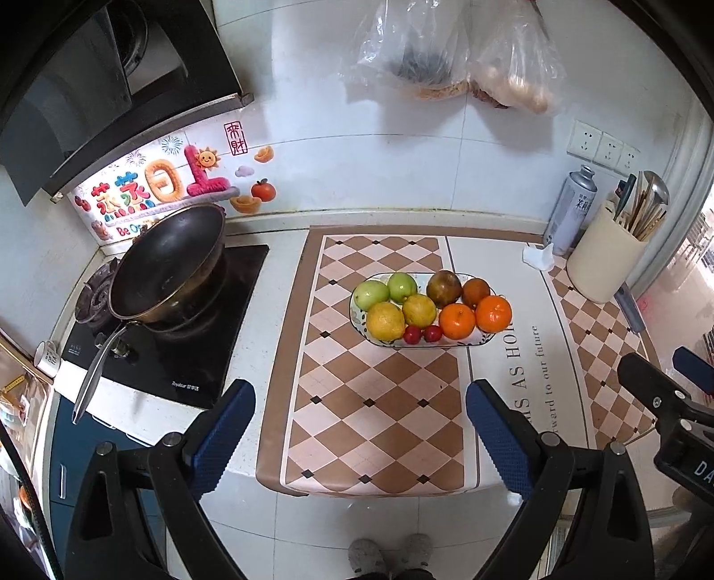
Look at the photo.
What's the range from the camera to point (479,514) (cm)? Somewhere near 80.9 cm.
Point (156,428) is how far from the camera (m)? Somewhere near 0.372 m.
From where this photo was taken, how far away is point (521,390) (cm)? Roughly 38.8 cm from the viewpoint.
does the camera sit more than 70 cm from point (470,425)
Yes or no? No
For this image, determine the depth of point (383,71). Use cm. The depth is 26.8 cm.
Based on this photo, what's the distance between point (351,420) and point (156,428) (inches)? Just about 14.9 in.
